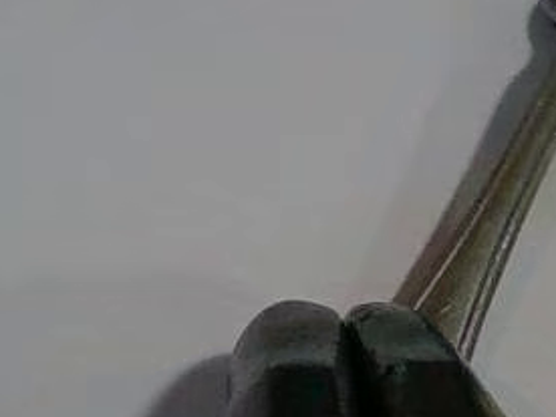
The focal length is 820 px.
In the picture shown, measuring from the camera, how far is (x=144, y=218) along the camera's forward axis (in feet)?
0.434

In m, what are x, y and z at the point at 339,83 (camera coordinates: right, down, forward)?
(0.011, -0.022, 0.151)

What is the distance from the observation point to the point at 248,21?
6.29 inches

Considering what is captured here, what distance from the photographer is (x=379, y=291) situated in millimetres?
124

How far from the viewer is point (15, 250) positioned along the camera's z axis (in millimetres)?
128

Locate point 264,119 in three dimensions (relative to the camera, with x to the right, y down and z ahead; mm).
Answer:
(-2, -15, 145)

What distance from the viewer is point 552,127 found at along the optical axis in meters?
0.139

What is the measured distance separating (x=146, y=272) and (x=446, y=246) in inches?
1.86

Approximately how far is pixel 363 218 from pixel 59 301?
4.9 cm

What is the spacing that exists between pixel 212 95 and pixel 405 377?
8.5 cm

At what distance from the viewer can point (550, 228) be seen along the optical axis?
0.132 meters

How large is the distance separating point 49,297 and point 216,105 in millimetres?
46

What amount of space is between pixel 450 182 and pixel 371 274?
0.077ft

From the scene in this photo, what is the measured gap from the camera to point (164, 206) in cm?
13.4

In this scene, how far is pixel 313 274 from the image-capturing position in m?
0.126

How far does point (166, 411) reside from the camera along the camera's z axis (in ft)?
0.373

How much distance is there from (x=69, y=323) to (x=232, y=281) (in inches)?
0.99

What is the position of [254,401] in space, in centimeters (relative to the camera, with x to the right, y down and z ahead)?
(-0.2, 1.7, 7.2)
